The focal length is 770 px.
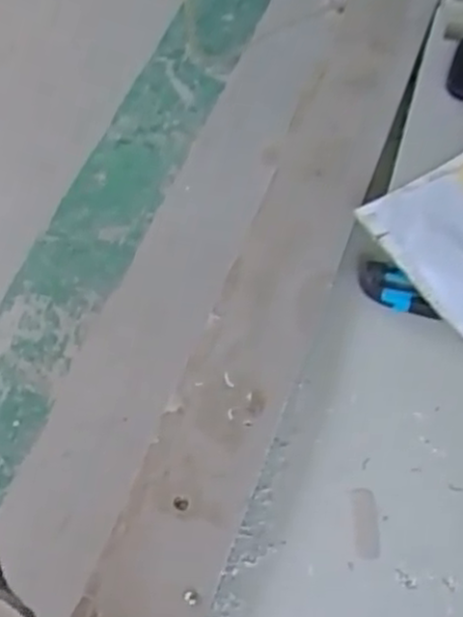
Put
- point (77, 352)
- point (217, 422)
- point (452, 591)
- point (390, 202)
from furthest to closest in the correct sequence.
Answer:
point (77, 352) > point (390, 202) > point (217, 422) > point (452, 591)

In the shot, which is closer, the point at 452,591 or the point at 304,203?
the point at 452,591

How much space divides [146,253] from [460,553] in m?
1.160

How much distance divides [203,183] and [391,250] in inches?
40.54

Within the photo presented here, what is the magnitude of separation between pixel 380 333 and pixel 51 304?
3.455ft

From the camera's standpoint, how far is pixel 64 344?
60.50 inches

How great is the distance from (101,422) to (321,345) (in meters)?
0.887

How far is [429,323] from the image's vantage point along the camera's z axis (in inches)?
25.06

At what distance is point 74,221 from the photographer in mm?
1720

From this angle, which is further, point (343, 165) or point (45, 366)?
point (45, 366)

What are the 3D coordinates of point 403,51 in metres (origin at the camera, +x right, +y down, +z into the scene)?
(0.157, -0.231, 0.766)

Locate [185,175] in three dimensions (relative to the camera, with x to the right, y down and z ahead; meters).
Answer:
(-0.098, -0.269, 1.674)

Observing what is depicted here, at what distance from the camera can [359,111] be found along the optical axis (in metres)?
0.752

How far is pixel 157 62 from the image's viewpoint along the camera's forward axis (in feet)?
6.201

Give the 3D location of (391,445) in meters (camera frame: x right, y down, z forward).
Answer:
(0.122, 0.105, 0.583)

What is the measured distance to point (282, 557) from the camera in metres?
0.536

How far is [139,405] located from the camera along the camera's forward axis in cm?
144.9

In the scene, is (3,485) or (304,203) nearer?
(304,203)

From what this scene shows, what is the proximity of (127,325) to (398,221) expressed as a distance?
3.090ft

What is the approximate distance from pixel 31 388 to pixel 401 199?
97.4 centimetres

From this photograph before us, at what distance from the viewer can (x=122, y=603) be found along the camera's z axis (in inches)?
19.61

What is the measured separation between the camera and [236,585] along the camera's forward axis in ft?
1.721

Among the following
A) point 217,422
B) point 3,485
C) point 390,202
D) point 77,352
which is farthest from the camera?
point 77,352
